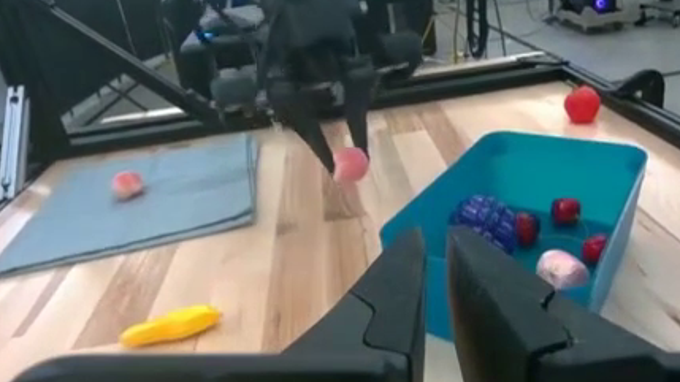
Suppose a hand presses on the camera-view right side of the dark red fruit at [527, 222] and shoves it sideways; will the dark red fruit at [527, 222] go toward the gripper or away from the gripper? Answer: toward the gripper
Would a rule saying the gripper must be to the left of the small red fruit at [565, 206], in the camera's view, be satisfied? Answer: yes
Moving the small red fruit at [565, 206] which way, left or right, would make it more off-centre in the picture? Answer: right
